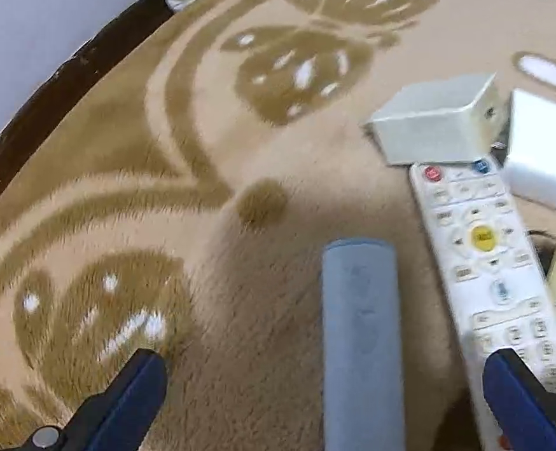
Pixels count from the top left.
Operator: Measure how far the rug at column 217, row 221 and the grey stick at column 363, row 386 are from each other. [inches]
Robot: ~4.0 inches
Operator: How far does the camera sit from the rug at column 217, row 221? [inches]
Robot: ~7.2 inches
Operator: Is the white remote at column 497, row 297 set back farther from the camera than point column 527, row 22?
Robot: No
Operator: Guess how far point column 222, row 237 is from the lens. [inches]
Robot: ~6.9 inches
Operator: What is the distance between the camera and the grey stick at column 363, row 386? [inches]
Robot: ~4.7 inches
